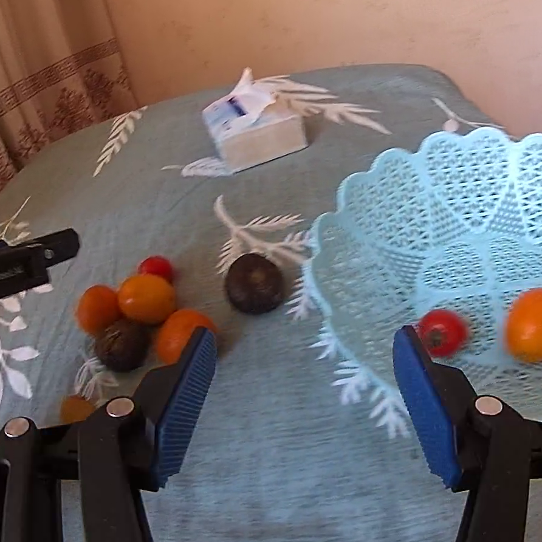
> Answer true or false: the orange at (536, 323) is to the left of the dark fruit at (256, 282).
false
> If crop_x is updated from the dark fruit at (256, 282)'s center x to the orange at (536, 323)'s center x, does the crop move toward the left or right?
right
